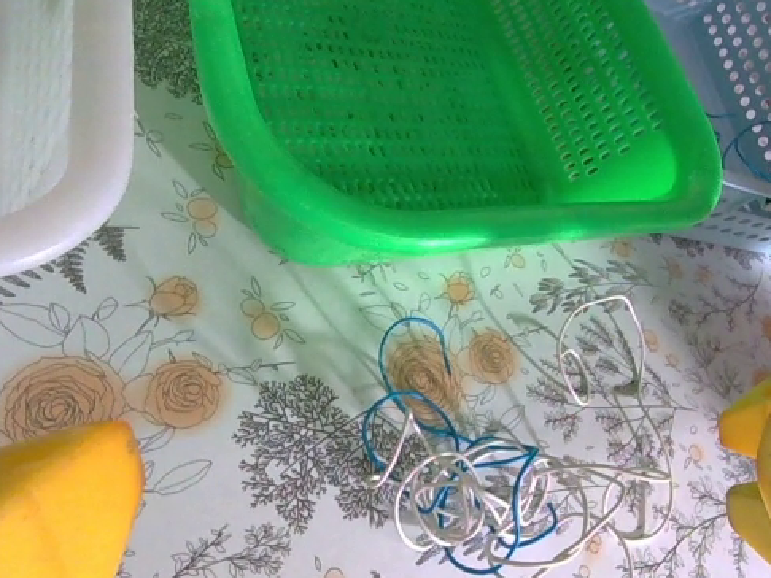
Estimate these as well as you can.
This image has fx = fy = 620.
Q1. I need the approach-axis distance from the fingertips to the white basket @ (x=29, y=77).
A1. Around 0.157m forward.

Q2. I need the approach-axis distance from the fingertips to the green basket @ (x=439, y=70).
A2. Around 0.330m forward.

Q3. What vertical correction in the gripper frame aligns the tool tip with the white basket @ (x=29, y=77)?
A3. The gripper should go 0.021m up.

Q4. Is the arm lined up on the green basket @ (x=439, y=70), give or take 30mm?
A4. Yep.

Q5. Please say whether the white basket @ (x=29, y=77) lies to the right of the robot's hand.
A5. Nope.

